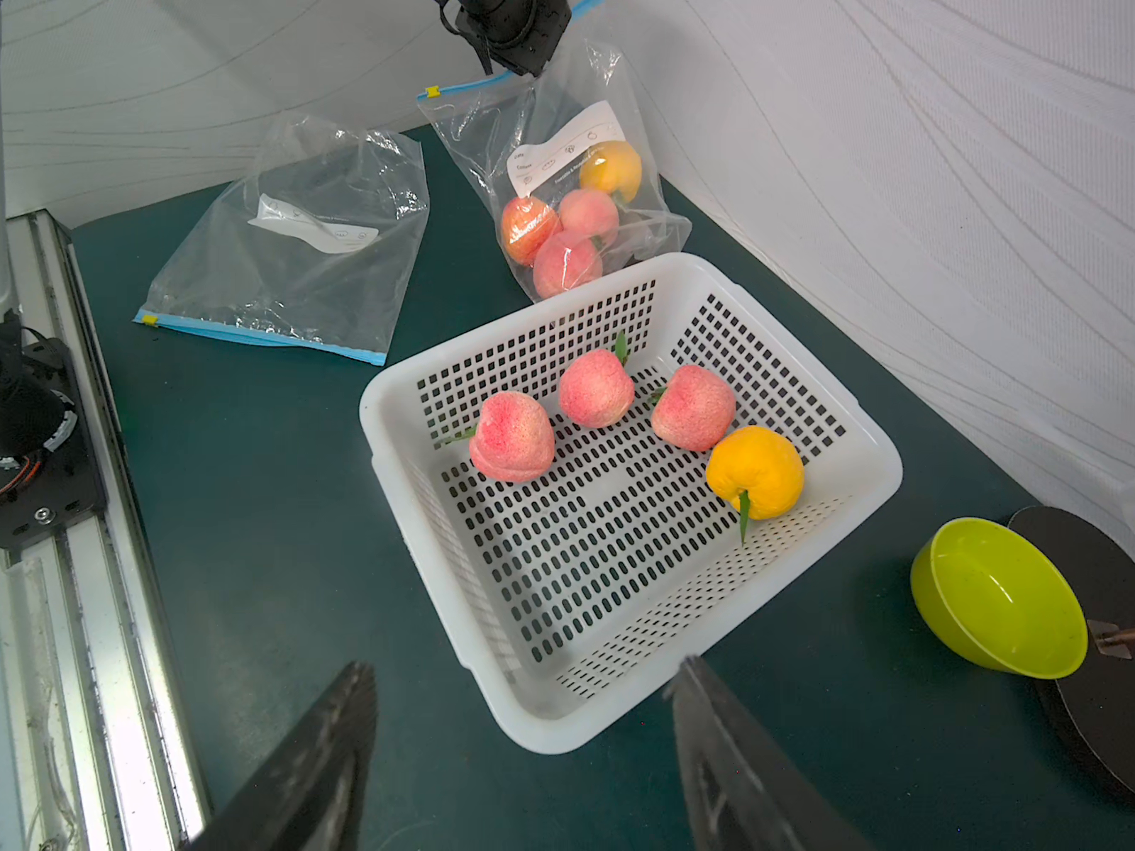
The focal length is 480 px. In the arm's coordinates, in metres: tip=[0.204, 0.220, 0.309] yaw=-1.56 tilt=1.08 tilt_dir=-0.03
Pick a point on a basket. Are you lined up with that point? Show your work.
Basket: pixel (540, 727)
Spot straight below the gripper: (483, 751)
Gap right in the image ≈ 0.028 m
Gap up in the image ≈ 0.008 m
Image right, in the arm's axes = (cos(yaw), sin(yaw)) = (cos(-1.56), sin(-1.56)) = (0.011, -1.000)
Image up, in the arm's axes = (-sin(yaw), cos(yaw)) = (1.000, 0.011)
Move = gap right · image right + gap up · image up = 0.028 · (0.011, -1.000) + 0.008 · (1.000, 0.011) = (0.008, -0.028) m
Goal = tip + move = (0.204, 0.220) + (0.008, -0.028) = (0.212, 0.192) m
Distance to move = √(0.008² + (-0.028)²) = 0.029 m
Lined up (within 0.02 m)? 0.029 ≥ 0.02, so no
